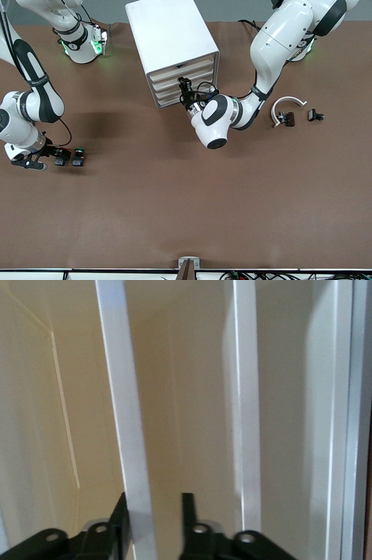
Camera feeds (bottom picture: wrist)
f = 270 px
the spot at (78, 343)–the drawer at (131, 476) distance: 340 millimetres
the drawer at (131, 476) depth: 130 millimetres
3D distance between the spot at (255, 427) and the spot at (364, 303): 97 millimetres
